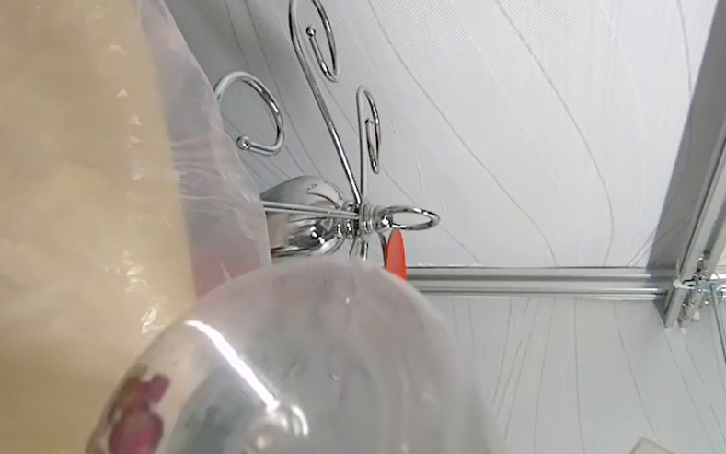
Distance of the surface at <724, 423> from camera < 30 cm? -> No
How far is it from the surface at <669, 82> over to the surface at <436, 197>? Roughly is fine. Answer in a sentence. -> That's roughly 29 cm.
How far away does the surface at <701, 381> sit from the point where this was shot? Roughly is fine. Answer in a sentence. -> That's 79 cm.
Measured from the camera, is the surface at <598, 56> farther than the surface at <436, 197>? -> No
